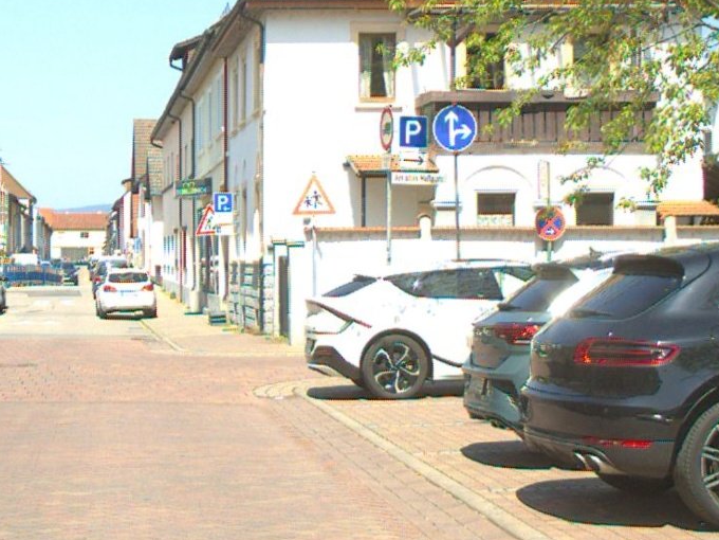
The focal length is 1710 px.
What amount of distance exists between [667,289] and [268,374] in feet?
46.7

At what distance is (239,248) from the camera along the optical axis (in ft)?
141

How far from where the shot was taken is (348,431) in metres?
16.7

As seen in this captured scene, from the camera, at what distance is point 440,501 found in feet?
38.2

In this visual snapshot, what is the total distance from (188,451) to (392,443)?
1914 mm

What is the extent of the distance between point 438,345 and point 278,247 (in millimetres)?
14282

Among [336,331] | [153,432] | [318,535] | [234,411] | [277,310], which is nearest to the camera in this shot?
[318,535]

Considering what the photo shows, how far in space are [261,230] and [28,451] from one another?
24219 mm

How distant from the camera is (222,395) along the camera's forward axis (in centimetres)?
2090

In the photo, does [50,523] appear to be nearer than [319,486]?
Yes

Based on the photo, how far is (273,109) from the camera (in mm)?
35587

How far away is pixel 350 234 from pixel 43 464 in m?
18.8

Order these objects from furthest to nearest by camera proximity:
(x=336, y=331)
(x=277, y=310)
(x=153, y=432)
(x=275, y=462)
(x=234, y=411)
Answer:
1. (x=277, y=310)
2. (x=336, y=331)
3. (x=234, y=411)
4. (x=153, y=432)
5. (x=275, y=462)

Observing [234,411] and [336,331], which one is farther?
[336,331]

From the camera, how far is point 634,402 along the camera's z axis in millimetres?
9882

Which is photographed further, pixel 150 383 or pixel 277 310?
pixel 277 310

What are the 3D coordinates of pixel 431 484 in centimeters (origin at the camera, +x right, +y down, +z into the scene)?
(51, 147, 1242)

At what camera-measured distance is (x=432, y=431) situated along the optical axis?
52.2 ft

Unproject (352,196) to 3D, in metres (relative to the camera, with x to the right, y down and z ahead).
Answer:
(-0.15, -1.45, 35.86)

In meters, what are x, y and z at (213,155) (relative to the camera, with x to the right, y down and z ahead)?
(-4.31, -3.22, 50.12)

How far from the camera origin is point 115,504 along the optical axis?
10.9 metres

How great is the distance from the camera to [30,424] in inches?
648

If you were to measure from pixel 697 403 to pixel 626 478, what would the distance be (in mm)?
1833
